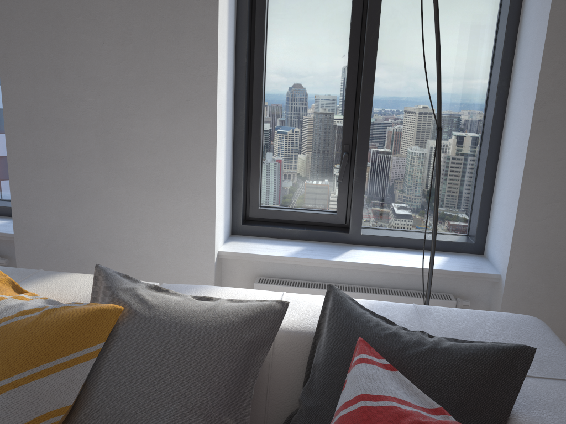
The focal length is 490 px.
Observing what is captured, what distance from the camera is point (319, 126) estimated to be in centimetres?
255

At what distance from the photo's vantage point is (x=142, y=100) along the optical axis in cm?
215

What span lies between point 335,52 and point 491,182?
1.00m

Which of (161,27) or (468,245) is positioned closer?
(161,27)

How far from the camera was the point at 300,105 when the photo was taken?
2.53 meters

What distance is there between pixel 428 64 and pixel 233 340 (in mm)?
1805

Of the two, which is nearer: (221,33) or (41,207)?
(221,33)

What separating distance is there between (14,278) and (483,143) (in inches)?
83.5

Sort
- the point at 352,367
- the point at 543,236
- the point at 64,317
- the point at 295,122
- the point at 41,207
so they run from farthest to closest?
the point at 295,122
the point at 41,207
the point at 543,236
the point at 64,317
the point at 352,367

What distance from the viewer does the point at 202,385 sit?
3.75 ft

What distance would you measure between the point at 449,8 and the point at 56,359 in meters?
2.22

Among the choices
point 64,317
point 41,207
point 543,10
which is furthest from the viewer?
point 41,207

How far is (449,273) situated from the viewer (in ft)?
7.31

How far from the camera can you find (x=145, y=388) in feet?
3.72

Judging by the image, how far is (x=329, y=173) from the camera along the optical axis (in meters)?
2.60

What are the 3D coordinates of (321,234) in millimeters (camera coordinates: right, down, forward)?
(200, 116, 2549)

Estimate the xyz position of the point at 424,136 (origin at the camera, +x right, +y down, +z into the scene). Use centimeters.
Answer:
(72, -39, 249)

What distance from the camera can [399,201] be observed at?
258 cm

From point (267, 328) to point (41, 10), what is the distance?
1.76 m

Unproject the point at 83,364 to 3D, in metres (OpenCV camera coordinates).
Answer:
(-0.48, 0.36, 1.17)

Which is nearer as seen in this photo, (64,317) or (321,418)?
(321,418)

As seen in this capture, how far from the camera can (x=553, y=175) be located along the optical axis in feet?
6.62

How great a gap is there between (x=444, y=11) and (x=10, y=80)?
2041mm
